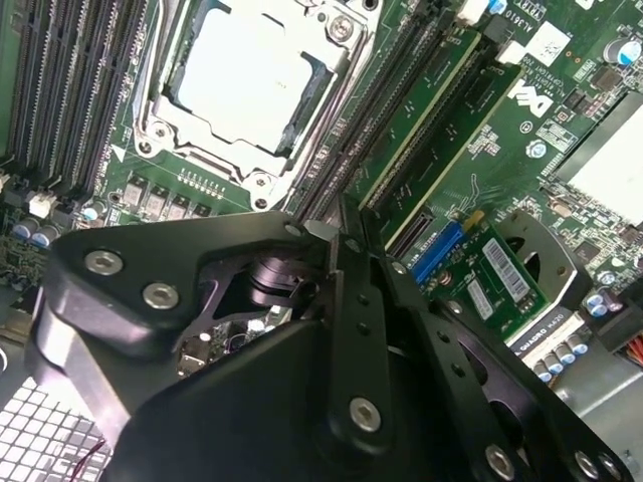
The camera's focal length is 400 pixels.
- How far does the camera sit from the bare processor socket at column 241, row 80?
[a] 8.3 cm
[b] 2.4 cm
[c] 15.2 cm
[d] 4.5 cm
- c
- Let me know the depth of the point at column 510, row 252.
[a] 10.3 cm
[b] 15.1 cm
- b
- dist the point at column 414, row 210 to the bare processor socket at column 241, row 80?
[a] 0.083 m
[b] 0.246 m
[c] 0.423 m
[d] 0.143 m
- a
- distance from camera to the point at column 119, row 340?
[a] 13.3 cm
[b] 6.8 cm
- b
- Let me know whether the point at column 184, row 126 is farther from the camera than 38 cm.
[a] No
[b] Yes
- a
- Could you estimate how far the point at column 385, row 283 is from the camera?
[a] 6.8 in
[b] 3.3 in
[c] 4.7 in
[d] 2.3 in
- c
